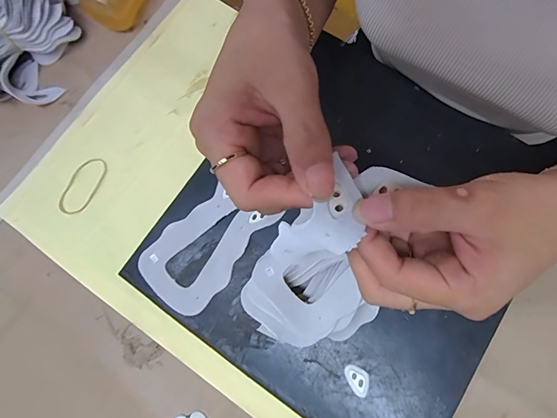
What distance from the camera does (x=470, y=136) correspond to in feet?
1.08

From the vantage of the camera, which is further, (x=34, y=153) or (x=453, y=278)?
(x=34, y=153)

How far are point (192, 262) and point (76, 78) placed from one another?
0.826 feet

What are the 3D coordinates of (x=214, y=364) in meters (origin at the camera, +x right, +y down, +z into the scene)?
(-0.051, 0.130, 0.336)

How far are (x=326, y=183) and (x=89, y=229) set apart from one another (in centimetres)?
30.6

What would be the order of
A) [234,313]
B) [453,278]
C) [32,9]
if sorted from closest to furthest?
[453,278] → [234,313] → [32,9]

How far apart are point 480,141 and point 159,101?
1.075 feet

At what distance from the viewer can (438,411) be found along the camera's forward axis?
29.2 centimetres

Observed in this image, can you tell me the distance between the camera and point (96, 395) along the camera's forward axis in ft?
1.20

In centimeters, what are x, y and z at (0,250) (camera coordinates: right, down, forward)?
(-26.1, 3.8, 40.0)

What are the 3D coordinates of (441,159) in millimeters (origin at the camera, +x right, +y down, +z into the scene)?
(153, -46, 331)

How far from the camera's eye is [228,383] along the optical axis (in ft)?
1.09

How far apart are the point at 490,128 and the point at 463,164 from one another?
0.155 ft

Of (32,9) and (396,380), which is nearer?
(396,380)

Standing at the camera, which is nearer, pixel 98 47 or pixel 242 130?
pixel 242 130

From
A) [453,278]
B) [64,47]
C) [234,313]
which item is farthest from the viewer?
[64,47]

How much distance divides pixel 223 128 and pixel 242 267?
19.0 centimetres

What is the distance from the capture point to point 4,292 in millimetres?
395

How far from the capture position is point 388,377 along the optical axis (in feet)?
1.00

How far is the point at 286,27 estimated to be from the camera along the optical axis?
18.3 cm

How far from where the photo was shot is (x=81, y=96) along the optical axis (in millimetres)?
425

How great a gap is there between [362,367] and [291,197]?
0.20m

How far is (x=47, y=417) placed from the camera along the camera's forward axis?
1.214ft
